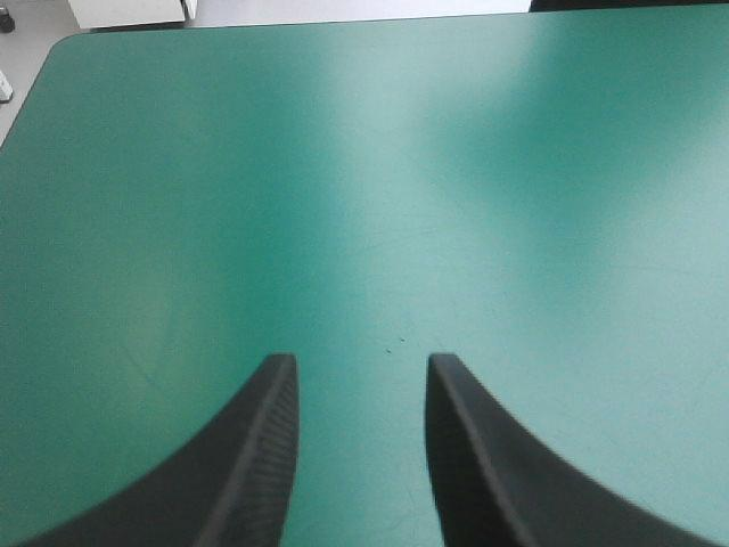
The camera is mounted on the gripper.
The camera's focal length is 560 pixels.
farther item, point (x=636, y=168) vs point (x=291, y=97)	point (x=291, y=97)
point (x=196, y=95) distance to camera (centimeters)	58.8
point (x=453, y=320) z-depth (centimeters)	40.6
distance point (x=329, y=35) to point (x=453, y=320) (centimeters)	39.5
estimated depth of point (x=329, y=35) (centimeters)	64.8
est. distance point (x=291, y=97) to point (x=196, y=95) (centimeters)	10.0
